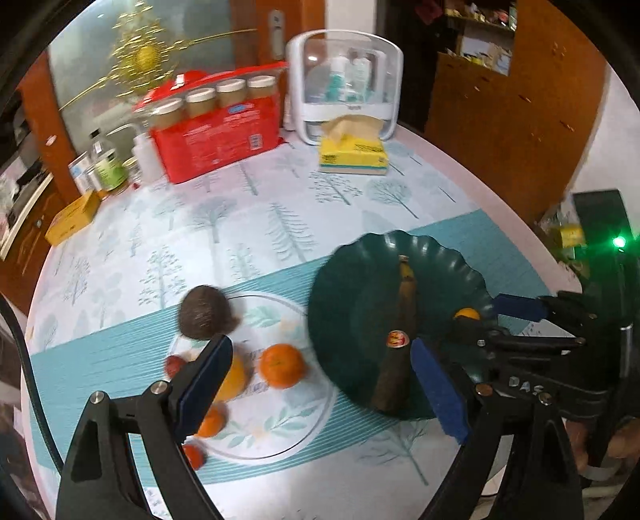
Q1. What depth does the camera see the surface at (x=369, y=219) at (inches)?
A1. Depth: 14.9 inches.

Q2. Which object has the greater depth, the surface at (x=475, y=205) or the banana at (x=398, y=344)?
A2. The surface at (x=475, y=205) is further.

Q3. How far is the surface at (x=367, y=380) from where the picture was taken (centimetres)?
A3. Depth: 22.2 centimetres.

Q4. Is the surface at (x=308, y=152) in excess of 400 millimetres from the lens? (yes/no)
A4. yes

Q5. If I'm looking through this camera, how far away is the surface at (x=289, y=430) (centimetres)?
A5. Depth: 20.3 centimetres.

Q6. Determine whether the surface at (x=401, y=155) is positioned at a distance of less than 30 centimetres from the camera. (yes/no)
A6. no

